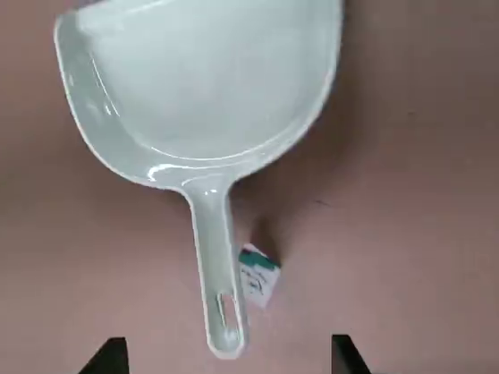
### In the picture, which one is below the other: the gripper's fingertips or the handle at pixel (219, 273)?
the gripper's fingertips

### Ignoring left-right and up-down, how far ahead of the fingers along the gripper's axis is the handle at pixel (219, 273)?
11.1 cm

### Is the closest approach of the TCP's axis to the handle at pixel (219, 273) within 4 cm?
yes

